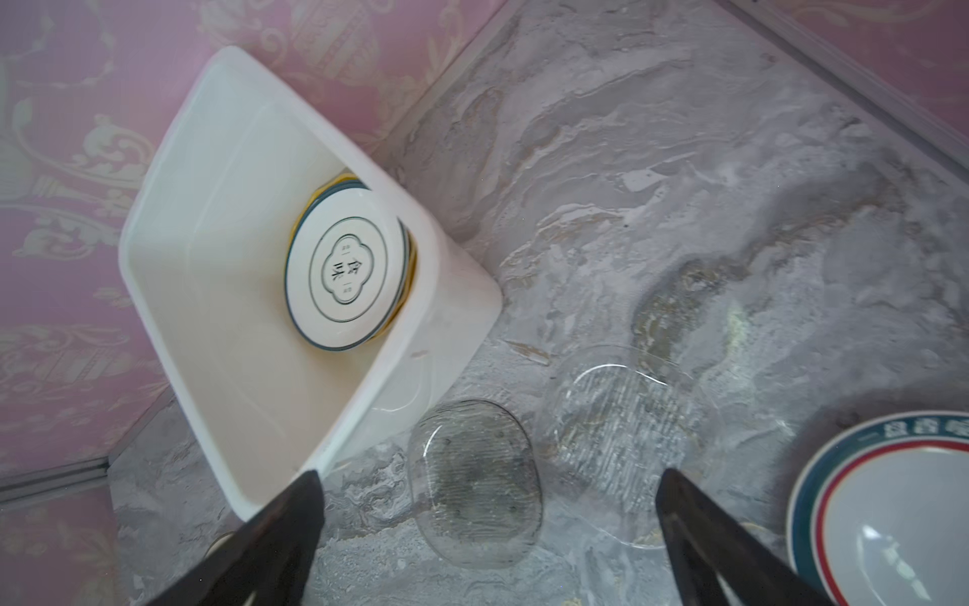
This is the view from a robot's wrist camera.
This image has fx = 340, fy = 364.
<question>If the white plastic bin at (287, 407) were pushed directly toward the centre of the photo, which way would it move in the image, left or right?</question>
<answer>right</answer>
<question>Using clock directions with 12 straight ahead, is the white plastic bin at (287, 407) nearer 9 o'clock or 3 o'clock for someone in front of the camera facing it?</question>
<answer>3 o'clock</answer>
